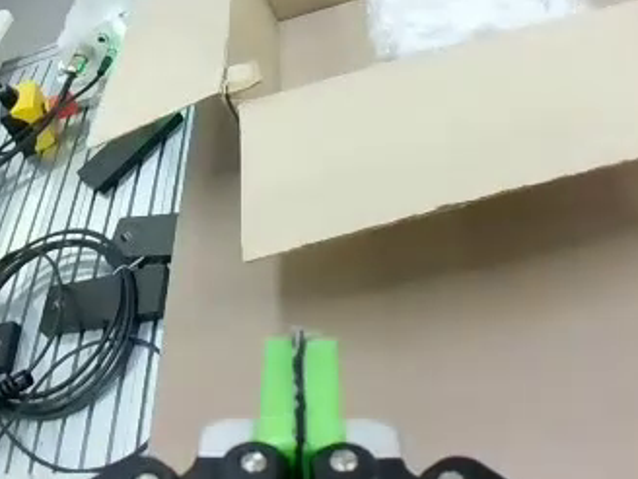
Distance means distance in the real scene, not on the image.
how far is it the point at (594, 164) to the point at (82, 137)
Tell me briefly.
Close to 30.6 inches.
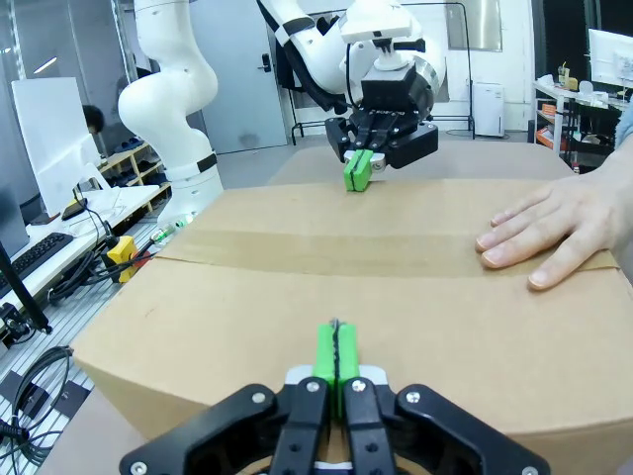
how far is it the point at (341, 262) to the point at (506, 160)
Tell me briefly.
Close to 21.5 inches.
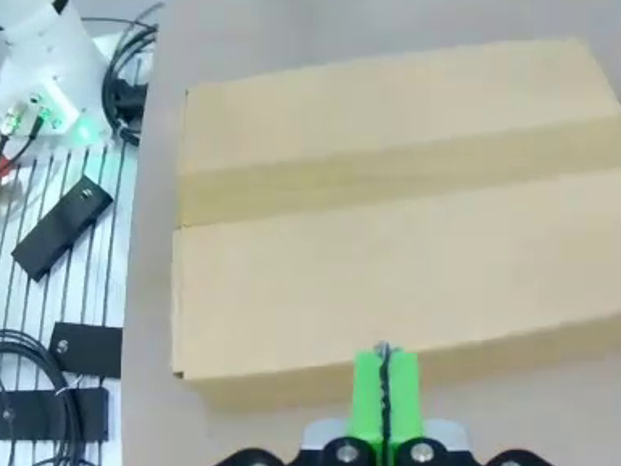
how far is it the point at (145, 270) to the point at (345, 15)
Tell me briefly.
Close to 14.5 inches.
